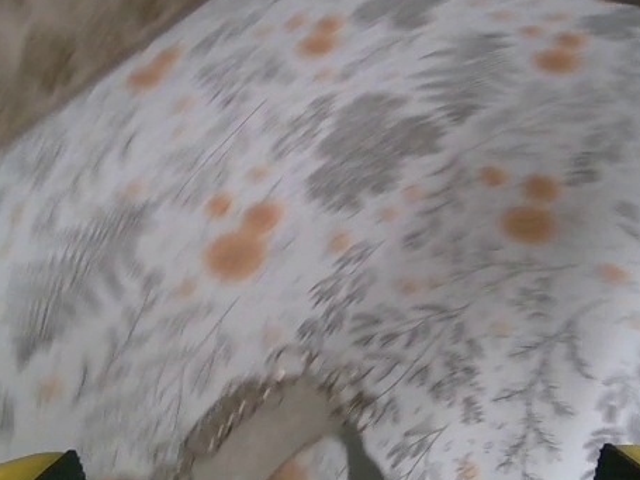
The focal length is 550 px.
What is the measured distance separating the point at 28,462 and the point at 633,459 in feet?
0.31

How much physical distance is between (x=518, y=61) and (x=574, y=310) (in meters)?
0.29

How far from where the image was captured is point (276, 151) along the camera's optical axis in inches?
19.09

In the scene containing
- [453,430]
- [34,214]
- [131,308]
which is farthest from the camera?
[34,214]

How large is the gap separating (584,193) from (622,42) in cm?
22.2

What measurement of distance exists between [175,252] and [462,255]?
21.4 cm

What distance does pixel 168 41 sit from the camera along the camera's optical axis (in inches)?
24.41

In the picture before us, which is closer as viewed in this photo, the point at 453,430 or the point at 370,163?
the point at 453,430

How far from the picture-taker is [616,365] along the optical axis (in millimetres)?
329

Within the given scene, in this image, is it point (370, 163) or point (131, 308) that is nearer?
point (131, 308)

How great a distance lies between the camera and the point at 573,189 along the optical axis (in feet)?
1.40

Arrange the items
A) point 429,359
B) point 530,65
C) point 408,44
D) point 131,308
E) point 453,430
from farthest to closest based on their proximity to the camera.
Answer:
1. point 408,44
2. point 530,65
3. point 131,308
4. point 429,359
5. point 453,430

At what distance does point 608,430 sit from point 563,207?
0.573 ft

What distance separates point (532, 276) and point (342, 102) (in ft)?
0.81

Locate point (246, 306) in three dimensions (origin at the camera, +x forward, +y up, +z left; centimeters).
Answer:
(38.2, -4.6, 5.1)

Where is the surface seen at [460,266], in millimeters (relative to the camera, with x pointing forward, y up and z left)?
(388, -19, -100)

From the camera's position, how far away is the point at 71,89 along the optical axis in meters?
0.59

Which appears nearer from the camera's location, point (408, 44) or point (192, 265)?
point (192, 265)

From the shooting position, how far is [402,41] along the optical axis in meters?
0.58

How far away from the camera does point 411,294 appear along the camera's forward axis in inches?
14.83

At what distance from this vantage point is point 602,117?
0.48 m

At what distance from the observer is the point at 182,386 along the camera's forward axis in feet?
1.14

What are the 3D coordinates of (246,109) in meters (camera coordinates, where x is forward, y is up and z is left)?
(0.528, 0.123, 0.069)
